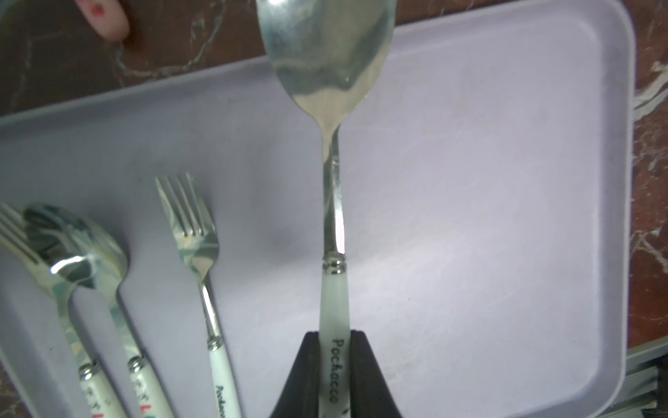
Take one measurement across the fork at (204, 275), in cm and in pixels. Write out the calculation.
Actual span ≈ 13.0 cm
Opposite edges: (177, 176), (235, 388)
Span in pixels = √((235 - 177)² + (388 - 176)²) = 220 px
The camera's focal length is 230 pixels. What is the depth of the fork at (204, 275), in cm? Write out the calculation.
Distance from the camera = focal length · actual span / span in pixels = 230 · 13.0 / 220 = 13.6 cm
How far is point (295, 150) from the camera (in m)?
0.134
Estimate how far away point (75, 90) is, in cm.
12.2
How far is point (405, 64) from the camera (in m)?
0.131
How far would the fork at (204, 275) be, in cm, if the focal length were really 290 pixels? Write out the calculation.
Distance from the camera = focal length · actual span / span in pixels = 290 · 13.0 / 220 = 17.1 cm
